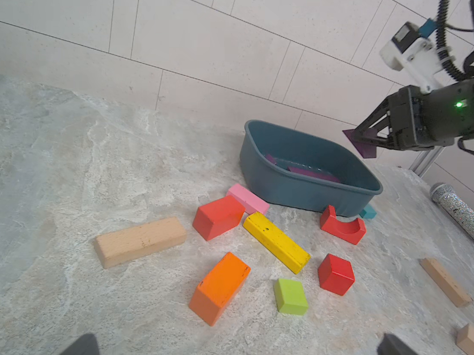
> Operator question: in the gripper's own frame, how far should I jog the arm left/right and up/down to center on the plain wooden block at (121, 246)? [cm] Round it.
left: 12 centimeters and down: 10 centimeters
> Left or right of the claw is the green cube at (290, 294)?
right
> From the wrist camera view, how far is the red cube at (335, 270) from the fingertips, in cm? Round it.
29 centimeters
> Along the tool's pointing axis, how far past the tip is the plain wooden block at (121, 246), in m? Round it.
0.16 meters
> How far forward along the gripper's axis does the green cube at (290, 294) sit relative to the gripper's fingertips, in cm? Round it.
17 centimeters
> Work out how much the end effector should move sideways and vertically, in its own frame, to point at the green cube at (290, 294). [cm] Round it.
right: 5 centimeters and down: 16 centimeters
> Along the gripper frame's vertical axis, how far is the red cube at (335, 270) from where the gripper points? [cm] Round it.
down: 17 centimeters
